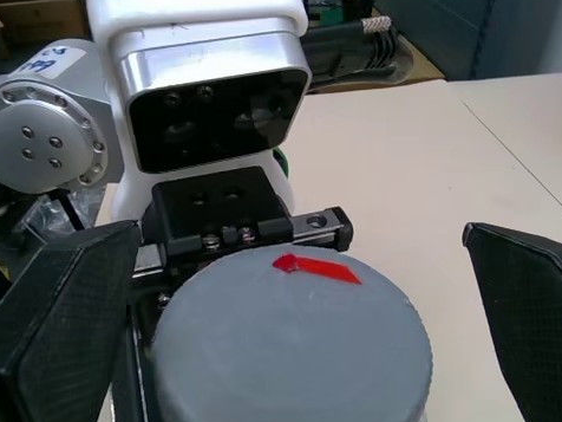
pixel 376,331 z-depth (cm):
8
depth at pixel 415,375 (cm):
8
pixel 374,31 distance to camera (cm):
13
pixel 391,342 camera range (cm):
8
